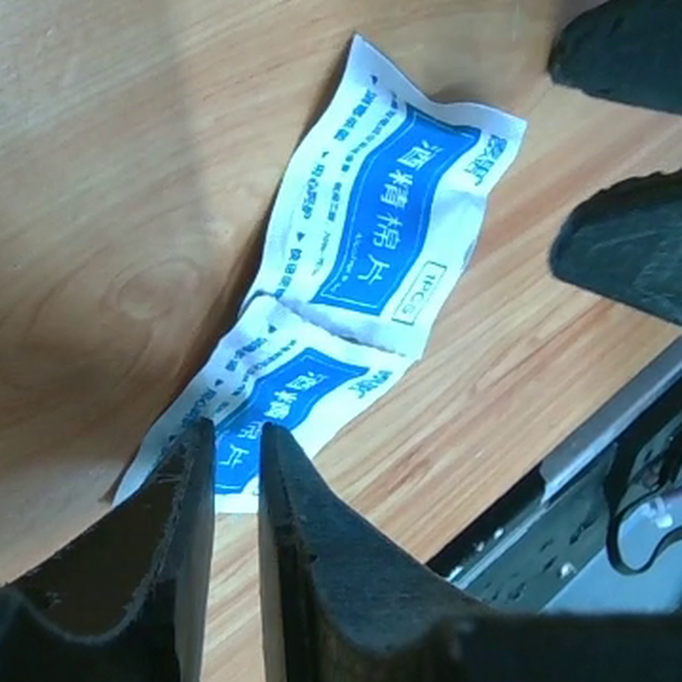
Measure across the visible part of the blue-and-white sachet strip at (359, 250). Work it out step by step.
Physical size ≈ 8.7 cm
Endpoints: (222, 511), (437, 102)
Apparent size = sqrt((437 - 222)^2 + (511 - 102)^2) = 462 px
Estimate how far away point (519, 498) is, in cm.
31.0
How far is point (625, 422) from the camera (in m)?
0.33
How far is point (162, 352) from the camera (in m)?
0.13
